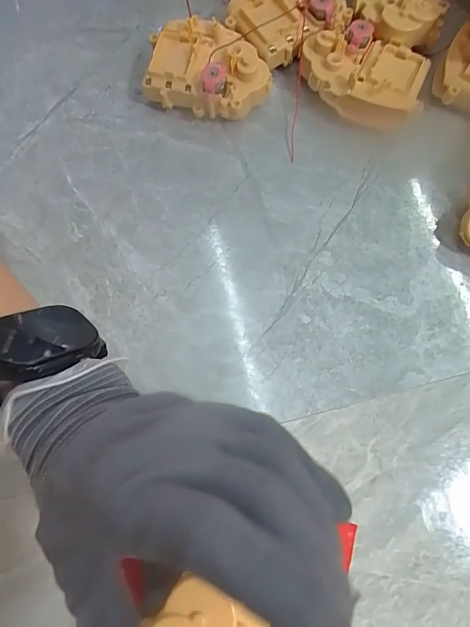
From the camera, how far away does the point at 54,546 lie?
0.500ft

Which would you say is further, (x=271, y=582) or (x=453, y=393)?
(x=453, y=393)

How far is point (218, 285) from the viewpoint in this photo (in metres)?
0.30

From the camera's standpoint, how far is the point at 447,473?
26.3 centimetres

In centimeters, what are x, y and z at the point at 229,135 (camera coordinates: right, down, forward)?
(-0.4, -14.5, 34.0)

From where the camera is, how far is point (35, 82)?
0.37 meters

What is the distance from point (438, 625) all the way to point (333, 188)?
11.52 inches

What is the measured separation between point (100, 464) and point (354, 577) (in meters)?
0.19

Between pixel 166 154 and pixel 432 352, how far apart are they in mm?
251

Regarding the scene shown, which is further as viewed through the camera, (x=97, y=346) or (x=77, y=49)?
(x=77, y=49)

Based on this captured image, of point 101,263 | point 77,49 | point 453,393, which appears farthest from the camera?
point 77,49

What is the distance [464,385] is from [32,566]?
29.7 centimetres

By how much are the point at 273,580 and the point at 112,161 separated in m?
0.32

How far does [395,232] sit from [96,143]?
249 mm

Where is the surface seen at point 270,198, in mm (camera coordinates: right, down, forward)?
(28, -90, 327)

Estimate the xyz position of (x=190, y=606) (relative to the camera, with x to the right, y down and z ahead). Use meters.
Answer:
(-0.021, 0.134, 0.192)

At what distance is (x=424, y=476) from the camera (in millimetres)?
263

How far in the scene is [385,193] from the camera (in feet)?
1.07

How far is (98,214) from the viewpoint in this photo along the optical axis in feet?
1.05

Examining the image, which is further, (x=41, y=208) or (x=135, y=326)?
(x=41, y=208)

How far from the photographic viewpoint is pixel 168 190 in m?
0.33

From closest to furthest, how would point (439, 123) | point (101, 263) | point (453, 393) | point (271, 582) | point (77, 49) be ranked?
point (271, 582) → point (453, 393) → point (101, 263) → point (439, 123) → point (77, 49)

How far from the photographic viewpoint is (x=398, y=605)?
0.24m
